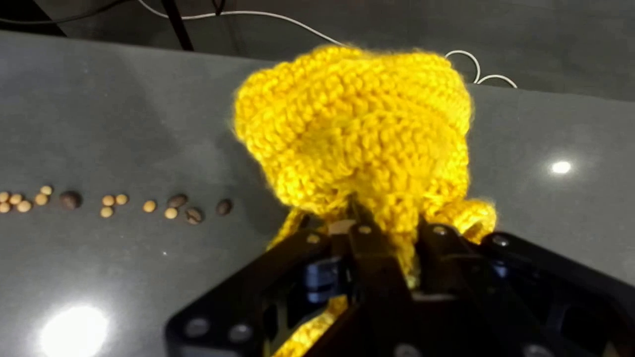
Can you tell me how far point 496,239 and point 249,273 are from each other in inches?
3.19

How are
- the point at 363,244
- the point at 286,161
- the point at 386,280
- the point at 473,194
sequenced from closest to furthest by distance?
1. the point at 386,280
2. the point at 363,244
3. the point at 286,161
4. the point at 473,194

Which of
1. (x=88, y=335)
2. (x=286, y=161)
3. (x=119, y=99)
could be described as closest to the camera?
(x=286, y=161)

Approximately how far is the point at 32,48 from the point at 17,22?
458mm

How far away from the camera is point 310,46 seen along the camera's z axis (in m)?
1.227

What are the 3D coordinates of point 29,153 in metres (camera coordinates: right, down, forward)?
(-0.155, -0.014, 0.195)

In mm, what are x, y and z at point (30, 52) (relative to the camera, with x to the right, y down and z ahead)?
(-160, -71, 203)

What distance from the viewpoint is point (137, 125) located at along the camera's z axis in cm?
20.6

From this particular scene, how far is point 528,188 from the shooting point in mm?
237

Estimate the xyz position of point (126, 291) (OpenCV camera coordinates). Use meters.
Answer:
(-0.101, 0.059, 0.191)

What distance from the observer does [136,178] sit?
201mm

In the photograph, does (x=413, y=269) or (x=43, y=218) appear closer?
(x=413, y=269)

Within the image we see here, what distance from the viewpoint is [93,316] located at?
0.614ft

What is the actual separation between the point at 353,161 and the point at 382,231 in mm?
27

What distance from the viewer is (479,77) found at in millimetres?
1295

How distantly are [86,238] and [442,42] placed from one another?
4.404 feet

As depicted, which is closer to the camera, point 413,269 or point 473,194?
point 413,269

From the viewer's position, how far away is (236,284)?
9.8 cm

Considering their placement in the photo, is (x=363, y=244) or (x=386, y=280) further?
(x=363, y=244)

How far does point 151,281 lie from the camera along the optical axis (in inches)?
7.63

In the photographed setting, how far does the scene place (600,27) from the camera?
4.603 feet

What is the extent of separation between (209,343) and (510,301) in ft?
0.229

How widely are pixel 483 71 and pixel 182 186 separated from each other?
1.347m
